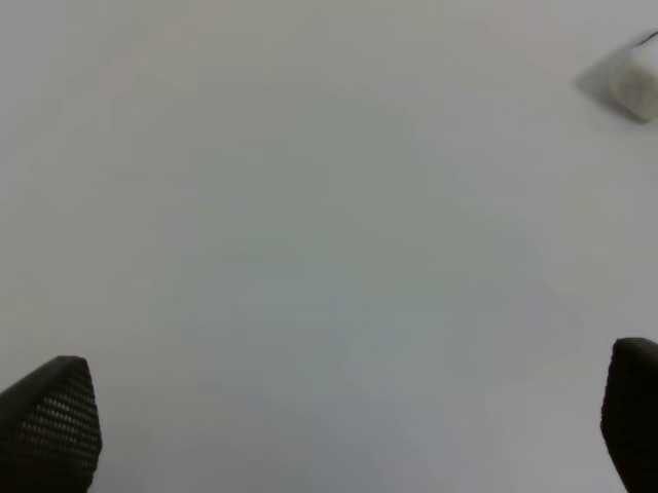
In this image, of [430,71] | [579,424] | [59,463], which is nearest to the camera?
[59,463]

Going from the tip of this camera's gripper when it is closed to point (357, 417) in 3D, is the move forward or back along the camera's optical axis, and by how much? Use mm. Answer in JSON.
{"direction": "forward", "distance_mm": 243}

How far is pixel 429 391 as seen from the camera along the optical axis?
0.372 metres

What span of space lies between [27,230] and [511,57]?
39.9 centimetres

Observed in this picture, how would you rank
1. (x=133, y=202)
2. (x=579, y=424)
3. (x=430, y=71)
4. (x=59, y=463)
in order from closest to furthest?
1. (x=59, y=463)
2. (x=579, y=424)
3. (x=133, y=202)
4. (x=430, y=71)

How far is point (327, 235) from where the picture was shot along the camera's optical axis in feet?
1.408

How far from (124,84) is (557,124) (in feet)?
1.115

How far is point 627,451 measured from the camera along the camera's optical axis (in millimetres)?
112

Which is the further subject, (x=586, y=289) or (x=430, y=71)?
(x=430, y=71)

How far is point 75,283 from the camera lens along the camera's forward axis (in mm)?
404

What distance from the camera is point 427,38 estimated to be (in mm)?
540

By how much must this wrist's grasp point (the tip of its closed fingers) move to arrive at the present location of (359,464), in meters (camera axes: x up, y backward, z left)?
(-0.092, -0.229, -0.011)

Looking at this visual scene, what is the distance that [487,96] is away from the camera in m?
0.506

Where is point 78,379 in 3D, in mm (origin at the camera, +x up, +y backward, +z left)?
(-24, -113, 45)

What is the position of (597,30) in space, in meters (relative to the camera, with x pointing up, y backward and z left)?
(0.190, -0.552, -0.231)

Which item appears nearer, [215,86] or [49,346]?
[49,346]

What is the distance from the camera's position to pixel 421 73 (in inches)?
20.37

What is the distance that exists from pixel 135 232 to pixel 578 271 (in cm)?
29.8

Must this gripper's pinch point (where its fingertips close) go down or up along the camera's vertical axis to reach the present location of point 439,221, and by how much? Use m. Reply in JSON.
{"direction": "up", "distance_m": 0.046}

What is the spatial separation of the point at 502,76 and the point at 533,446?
0.301 meters

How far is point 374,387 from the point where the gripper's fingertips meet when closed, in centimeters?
25.9

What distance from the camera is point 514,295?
40.9 centimetres

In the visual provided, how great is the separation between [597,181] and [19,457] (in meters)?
0.447

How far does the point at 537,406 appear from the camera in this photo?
1.213 feet

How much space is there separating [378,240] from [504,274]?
0.086 meters

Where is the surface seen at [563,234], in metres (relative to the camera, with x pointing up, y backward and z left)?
(0.009, -0.436, -0.160)
